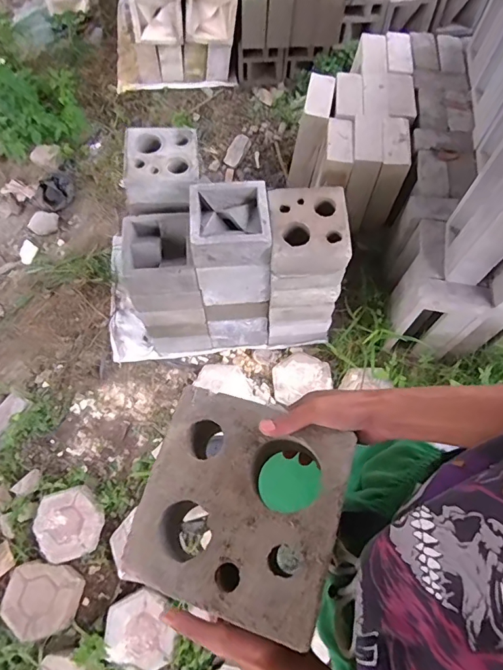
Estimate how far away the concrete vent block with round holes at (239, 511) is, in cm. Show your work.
Opposite edges: (281, 409), (212, 614)
Physical size ≈ 22.6 cm
Size in the image = √((281 - 212)² + (614 - 409)²) = 216 px
Focal length ≈ 440 px
Depth = focal length × physical size / size in the image = 440 × 22.6 / 216 = 46.0 cm
